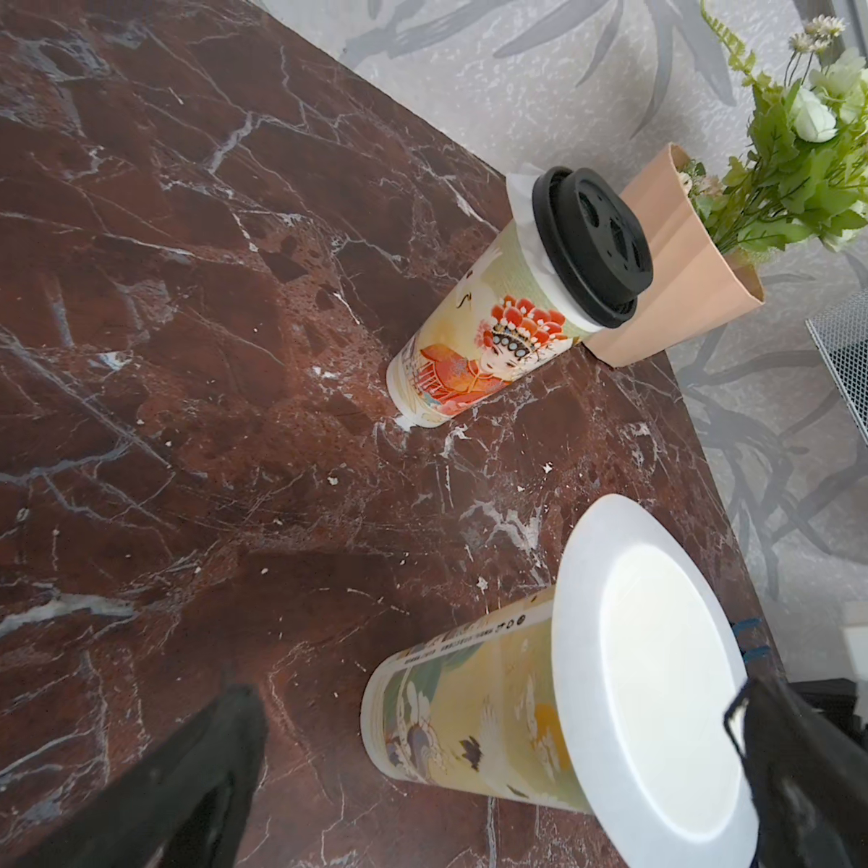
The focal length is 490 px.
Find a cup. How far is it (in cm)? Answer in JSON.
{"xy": [552, 284], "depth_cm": 25.8}
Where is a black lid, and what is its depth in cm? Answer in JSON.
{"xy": [586, 221], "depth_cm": 24.6}
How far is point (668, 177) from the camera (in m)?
0.495
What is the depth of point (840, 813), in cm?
6.8
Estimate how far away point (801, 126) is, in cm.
43.6
